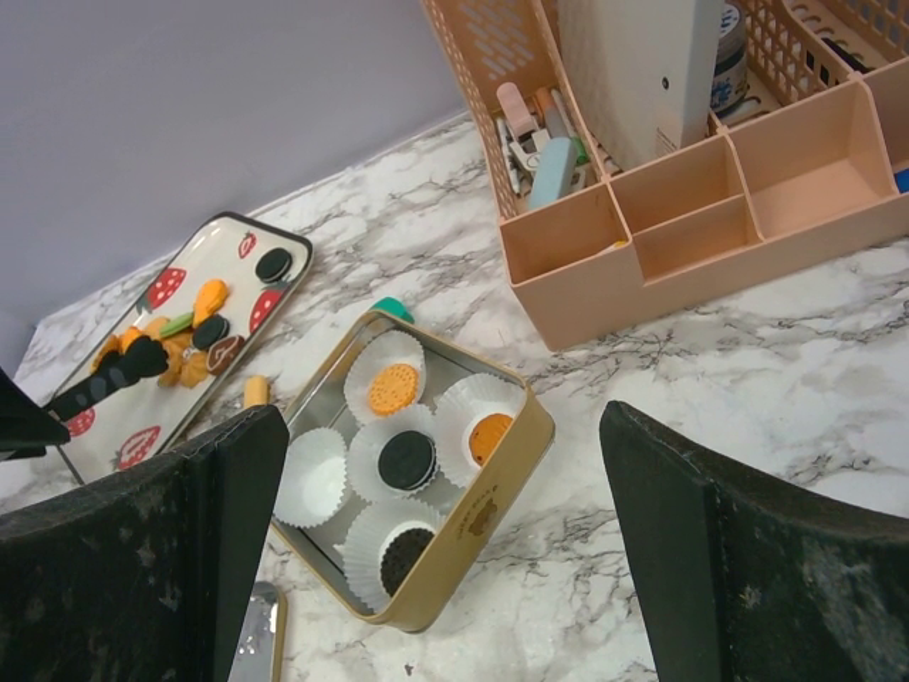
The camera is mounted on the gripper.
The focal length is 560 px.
Operator: Taking image rows numbered from the top, is the row of the orange cookie seen at [392, 391] minus the row of the black cookie seen at [408, 546] negative or positive?
Robot: Negative
Operator: If the items were numbered upward starting from the bottom of the picture, which of the black cookie seen at [408, 546] or the orange cookie seen at [392, 391] gets the larger number?
Robot: The orange cookie
